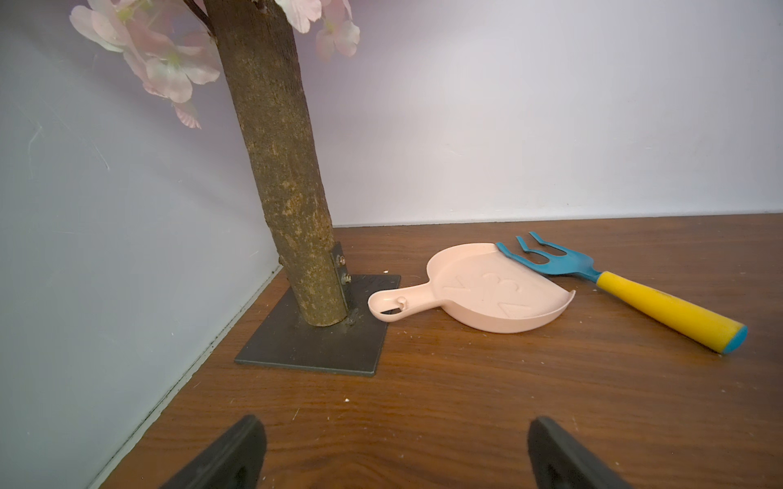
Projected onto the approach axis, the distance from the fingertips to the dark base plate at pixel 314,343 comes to 15.6 cm.
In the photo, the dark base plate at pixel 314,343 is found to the left of the gripper.
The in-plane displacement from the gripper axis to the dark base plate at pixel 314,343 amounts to 8.0 cm to the left and 10.6 cm down.
